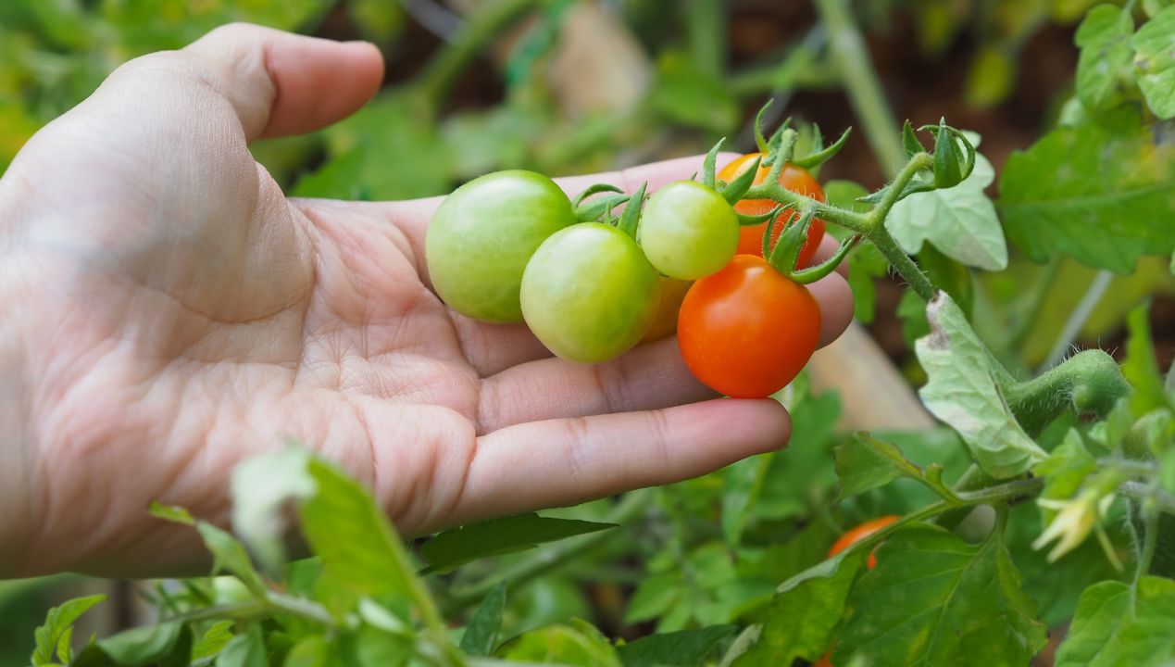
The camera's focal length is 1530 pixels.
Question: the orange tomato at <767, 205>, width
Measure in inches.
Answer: About 1 in.

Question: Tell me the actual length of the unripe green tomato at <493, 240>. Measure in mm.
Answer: About 29 mm.

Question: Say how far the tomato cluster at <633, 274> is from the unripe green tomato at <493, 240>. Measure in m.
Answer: About 0.03 m.

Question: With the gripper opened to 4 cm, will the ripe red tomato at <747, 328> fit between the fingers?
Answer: Yes.

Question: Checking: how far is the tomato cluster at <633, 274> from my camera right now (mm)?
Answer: About 268 mm.

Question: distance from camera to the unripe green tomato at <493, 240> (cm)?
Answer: About 28 cm.

